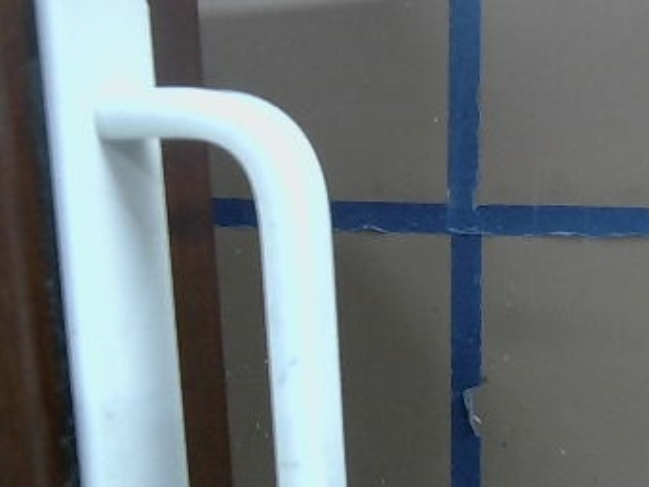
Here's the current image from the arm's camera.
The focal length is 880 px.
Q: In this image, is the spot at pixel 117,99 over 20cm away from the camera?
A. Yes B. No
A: B
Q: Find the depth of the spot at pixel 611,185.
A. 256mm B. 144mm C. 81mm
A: A
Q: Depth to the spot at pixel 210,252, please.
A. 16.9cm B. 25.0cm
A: A
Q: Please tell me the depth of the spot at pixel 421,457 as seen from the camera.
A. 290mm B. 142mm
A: A
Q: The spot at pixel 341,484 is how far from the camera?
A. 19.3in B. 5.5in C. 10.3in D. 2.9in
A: B
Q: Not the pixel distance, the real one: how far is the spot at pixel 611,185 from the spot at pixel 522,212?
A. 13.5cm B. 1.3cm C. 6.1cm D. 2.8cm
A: D
